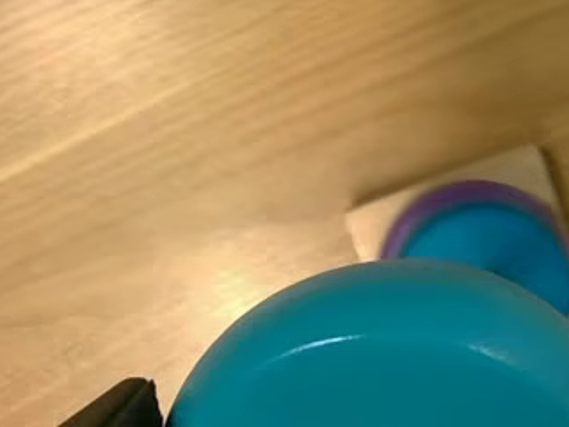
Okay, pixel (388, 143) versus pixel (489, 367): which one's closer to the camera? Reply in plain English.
Looking at pixel (388, 143) and pixel (489, 367), what sits nearer the lens is pixel (489, 367).
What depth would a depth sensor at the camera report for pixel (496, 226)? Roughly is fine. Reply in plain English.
Pixel (496, 226) is at a depth of 242 mm.
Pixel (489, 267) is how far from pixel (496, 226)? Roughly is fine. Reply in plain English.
The vector from pixel (496, 226) to pixel (489, 267) has a length of 15 mm.
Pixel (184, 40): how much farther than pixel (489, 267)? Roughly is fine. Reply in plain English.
From the camera, pixel (184, 40) is more distant than pixel (489, 267) by 63 mm.
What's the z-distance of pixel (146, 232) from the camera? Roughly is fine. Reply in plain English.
In camera coordinates, pixel (146, 232) has a depth of 323 mm.
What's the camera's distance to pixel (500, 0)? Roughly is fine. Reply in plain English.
From the viewpoint of this photo, pixel (500, 0) is 284 mm away.
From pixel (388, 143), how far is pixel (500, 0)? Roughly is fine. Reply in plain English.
As the crow flies, pixel (388, 143) to pixel (500, 0) is 78 mm.
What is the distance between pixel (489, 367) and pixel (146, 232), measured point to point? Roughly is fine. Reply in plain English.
Pixel (489, 367) and pixel (146, 232) sit about 260 mm from each other.
